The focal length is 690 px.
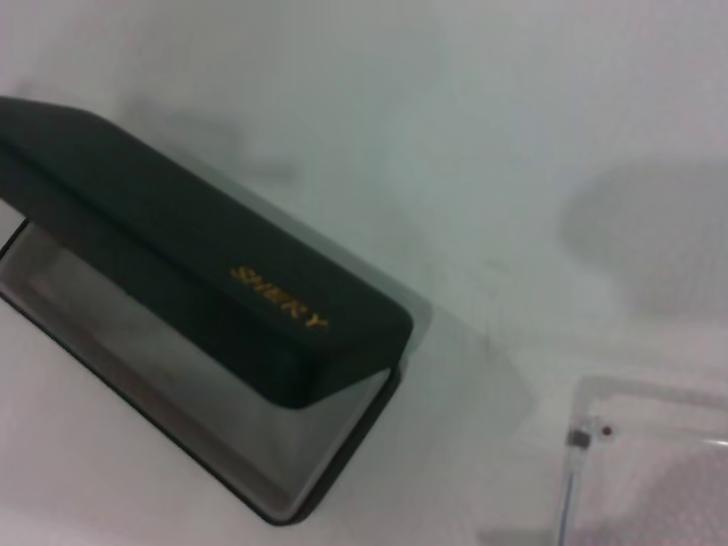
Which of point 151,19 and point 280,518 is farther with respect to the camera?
point 151,19

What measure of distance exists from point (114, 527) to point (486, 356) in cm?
14.8

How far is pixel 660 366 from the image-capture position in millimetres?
220

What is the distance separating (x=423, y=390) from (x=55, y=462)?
0.14 m

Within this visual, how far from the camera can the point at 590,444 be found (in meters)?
0.22

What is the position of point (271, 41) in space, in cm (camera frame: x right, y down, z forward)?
(-4.2, -9.9, 29.3)

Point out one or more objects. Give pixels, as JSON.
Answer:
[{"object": "case", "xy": [206, 274]}, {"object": "clear glasses", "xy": [637, 456]}]

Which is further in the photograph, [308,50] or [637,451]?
[308,50]

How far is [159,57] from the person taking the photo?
0.30 metres

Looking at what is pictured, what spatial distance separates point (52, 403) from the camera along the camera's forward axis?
27.3 cm

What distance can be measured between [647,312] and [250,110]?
17.1cm

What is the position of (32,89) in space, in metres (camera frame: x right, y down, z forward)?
(-0.155, -0.085, 0.318)

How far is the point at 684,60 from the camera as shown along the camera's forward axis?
0.25 m

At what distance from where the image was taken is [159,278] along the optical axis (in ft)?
0.60

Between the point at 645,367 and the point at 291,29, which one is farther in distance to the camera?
the point at 291,29

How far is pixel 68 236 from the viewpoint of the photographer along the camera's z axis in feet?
0.64

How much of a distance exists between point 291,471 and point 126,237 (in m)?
0.10

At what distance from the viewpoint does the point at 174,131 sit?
289 mm
